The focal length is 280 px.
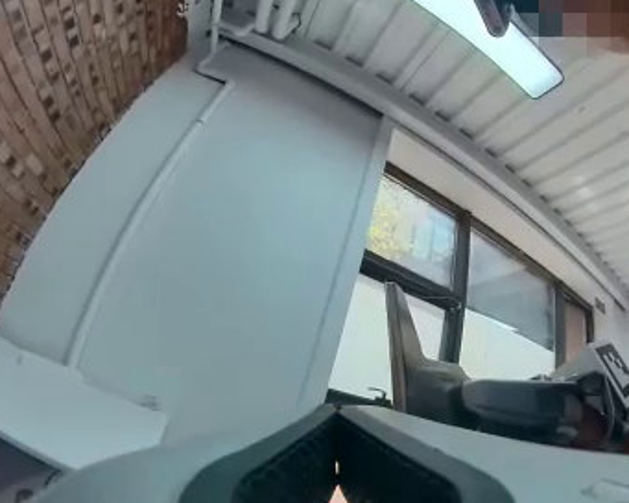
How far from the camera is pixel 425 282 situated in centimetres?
172.9

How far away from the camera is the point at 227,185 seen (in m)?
1.24

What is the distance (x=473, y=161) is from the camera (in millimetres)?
1813

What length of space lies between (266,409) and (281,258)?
2.065 feet

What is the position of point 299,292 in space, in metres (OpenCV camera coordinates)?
(-0.064, 0.175, 1.188)

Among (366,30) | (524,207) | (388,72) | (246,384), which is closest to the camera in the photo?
(246,384)

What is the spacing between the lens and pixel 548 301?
7.767 ft

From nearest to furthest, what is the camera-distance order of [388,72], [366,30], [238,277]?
[238,277], [366,30], [388,72]

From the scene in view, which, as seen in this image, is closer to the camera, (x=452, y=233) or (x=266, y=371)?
(x=266, y=371)

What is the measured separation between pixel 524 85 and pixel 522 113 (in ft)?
2.10

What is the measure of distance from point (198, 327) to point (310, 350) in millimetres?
463

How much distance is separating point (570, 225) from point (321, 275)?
2678mm

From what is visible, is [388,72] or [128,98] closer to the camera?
[128,98]

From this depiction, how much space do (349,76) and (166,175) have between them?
4.115 feet

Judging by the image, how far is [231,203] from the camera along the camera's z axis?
1.22m

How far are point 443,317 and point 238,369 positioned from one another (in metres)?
1.45

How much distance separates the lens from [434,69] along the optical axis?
1538mm

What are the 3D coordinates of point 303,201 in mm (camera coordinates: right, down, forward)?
(-54, -243, 1345)

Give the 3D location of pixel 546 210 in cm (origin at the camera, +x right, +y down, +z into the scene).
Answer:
(205.1, -39.5, 200.7)

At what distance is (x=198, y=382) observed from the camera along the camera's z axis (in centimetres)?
93.6

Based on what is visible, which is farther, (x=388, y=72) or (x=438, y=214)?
(x=438, y=214)

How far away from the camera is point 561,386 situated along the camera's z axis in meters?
0.15

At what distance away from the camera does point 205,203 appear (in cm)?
117.9
